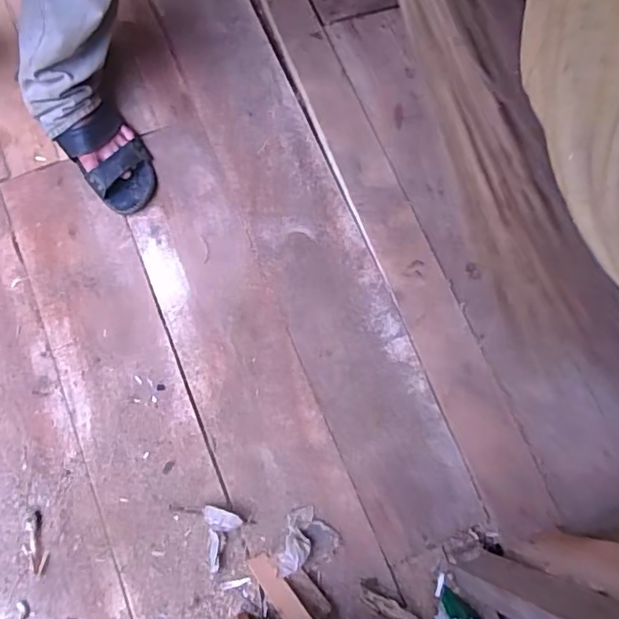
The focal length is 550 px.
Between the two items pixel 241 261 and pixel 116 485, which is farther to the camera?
pixel 241 261

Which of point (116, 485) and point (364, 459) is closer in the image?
point (116, 485)

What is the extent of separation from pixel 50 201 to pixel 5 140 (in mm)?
140

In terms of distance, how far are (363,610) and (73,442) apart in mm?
467

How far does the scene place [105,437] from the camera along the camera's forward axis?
30.80 inches

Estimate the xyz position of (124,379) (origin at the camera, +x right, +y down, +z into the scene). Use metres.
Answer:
(-0.282, 0.104, 0.804)

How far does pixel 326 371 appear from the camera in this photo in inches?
33.90

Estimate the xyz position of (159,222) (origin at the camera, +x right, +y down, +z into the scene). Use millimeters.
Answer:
(-248, -142, 862)

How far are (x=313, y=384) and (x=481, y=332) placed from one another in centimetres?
28.0

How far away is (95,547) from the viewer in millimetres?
752

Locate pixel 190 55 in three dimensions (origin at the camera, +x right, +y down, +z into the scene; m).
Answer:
(-0.217, -0.459, 0.944)

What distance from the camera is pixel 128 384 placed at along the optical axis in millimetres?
804

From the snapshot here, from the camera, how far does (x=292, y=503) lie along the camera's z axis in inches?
31.84

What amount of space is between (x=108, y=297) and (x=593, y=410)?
76.5 cm

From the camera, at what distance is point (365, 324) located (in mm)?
886

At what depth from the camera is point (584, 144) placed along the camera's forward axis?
0.264m

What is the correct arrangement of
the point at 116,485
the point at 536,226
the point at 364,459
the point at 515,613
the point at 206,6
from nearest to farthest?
the point at 536,226 < the point at 515,613 < the point at 116,485 < the point at 364,459 < the point at 206,6

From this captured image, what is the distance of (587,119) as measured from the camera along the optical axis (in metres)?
0.261

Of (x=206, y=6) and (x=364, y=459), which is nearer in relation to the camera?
(x=364, y=459)

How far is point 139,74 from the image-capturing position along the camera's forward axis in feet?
3.003

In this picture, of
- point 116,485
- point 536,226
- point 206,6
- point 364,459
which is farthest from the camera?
point 206,6

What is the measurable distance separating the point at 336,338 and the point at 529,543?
380 mm

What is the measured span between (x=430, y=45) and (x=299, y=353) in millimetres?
492
